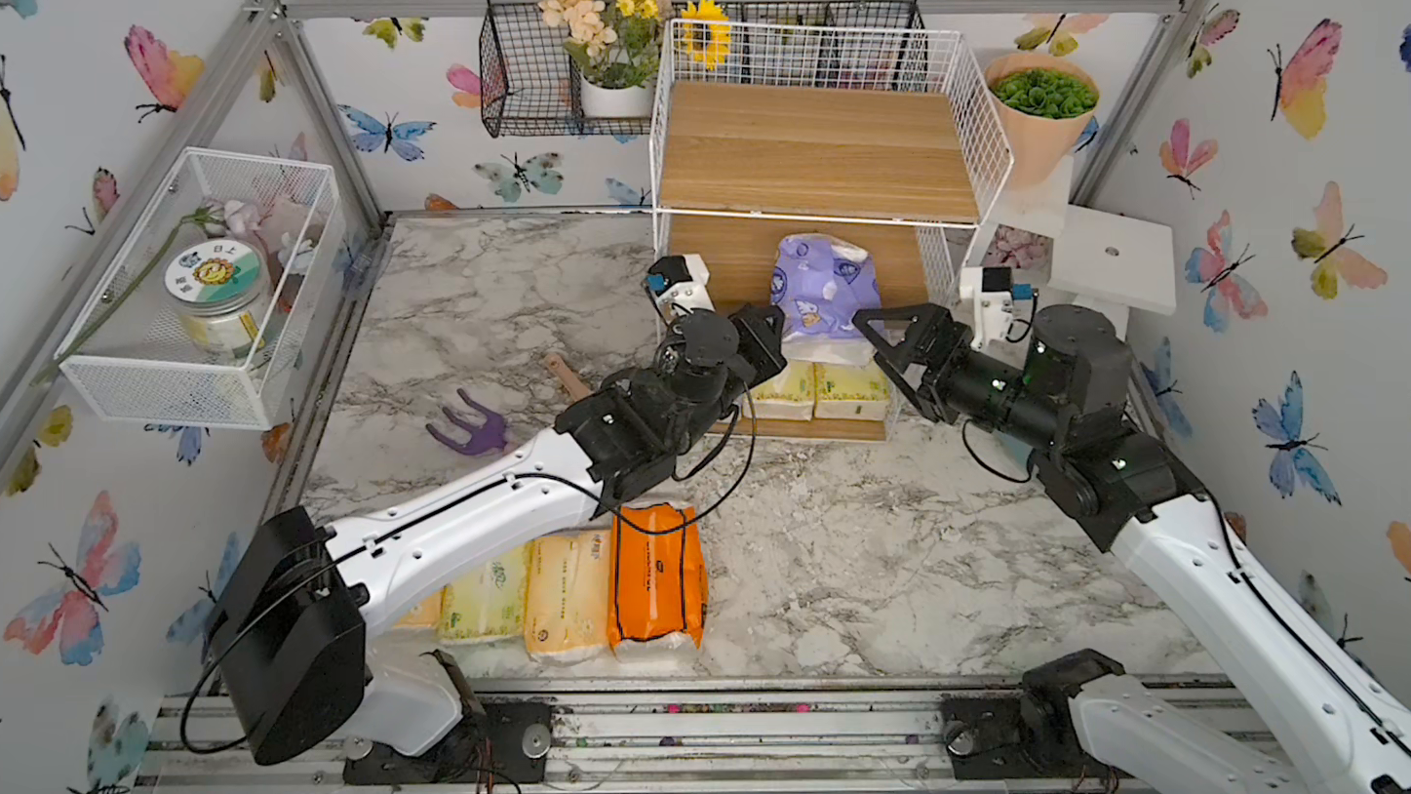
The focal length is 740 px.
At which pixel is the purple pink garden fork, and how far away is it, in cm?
(481, 439), 97.1 cm
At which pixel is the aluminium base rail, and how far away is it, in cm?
(714, 737), 76.2 cm
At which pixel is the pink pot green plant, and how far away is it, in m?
(1047, 110), 0.851 m
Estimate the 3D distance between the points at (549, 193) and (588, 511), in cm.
79.8
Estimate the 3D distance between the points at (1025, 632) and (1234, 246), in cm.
53.3
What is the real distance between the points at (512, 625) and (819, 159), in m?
0.58
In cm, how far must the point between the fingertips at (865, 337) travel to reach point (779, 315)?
8.8
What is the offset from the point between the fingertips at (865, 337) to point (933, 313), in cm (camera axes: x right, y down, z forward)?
3.8, -2.6, -8.8
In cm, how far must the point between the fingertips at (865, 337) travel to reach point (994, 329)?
11.8
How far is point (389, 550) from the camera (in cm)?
44.6
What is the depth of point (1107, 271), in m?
0.95
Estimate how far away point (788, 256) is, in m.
0.79
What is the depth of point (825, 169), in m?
0.70
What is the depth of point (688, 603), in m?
0.79
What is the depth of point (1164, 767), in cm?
55.0
